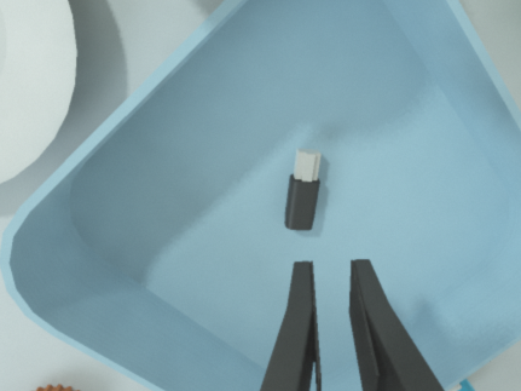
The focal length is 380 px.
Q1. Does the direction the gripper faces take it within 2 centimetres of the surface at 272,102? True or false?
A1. False

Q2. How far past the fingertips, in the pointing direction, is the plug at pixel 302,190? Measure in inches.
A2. Estimated 2.9 inches.

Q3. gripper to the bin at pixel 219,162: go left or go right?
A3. The bin at pixel 219,162? left.

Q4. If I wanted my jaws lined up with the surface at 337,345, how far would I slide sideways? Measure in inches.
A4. Estimate: 0.6 inches to the right.

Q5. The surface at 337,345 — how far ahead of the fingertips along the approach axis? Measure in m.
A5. 0.083 metres or so.

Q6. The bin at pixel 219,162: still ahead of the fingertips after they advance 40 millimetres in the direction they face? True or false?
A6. True

